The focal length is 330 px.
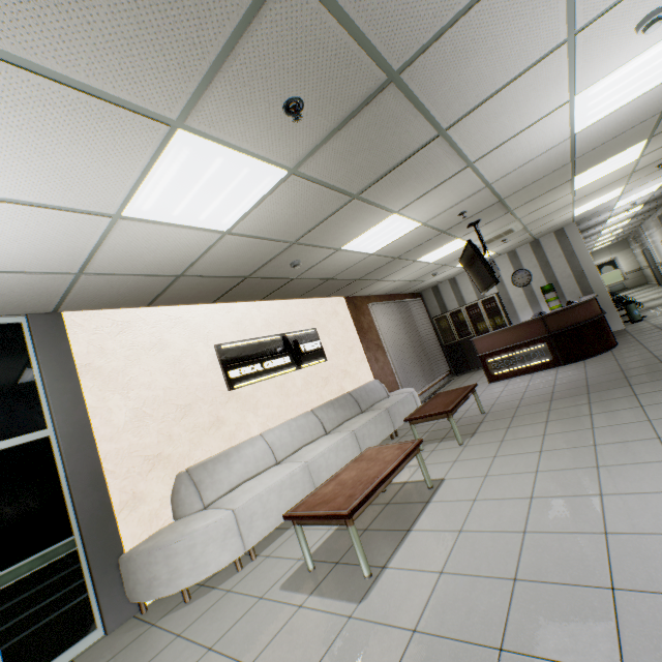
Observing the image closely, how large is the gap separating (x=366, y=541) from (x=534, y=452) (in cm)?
212

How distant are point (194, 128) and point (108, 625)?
174 inches

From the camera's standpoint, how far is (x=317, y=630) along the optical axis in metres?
2.26

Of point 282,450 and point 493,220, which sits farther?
point 493,220

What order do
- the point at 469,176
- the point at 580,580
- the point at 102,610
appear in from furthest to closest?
the point at 469,176 > the point at 102,610 > the point at 580,580

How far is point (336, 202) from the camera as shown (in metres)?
3.54

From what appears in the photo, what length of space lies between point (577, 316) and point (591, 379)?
2.17m

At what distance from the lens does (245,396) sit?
5.23 meters

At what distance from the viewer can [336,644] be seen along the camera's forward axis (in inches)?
82.0

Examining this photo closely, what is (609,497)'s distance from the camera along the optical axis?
99.7 inches

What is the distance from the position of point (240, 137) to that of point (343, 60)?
79 centimetres

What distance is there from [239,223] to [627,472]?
13.4 ft

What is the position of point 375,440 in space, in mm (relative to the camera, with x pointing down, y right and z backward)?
(1923, 793, -5832)

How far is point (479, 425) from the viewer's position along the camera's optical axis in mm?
5344

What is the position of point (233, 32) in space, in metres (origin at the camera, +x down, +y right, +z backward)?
(-1.44, -0.47, -1.60)

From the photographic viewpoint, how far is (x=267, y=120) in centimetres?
216

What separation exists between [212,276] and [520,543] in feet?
13.6

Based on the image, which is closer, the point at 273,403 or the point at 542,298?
the point at 273,403

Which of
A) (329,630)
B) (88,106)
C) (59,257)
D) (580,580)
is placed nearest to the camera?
(88,106)

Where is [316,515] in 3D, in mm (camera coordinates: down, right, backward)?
(1555, -126, -2787)

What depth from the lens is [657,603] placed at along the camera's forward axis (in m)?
1.64

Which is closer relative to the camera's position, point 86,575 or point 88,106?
point 88,106

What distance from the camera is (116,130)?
6.11 ft
